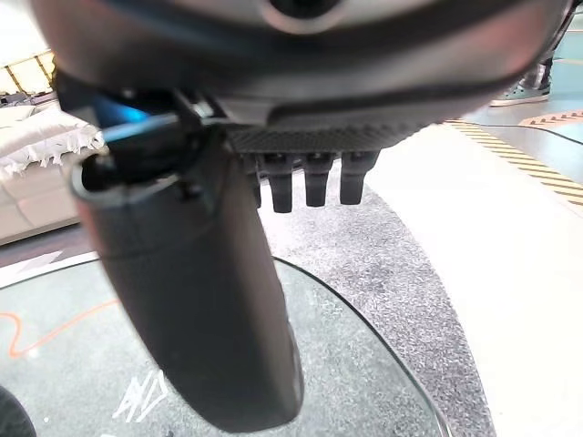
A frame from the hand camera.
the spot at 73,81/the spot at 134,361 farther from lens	spot at 134,361
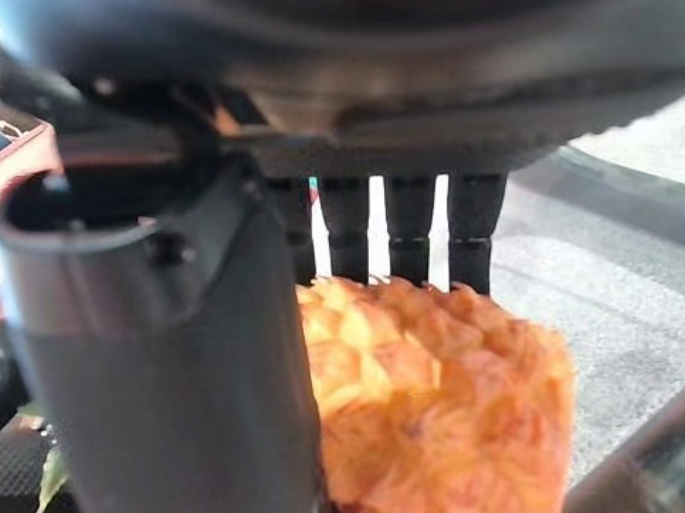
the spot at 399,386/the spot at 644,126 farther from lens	spot at 644,126
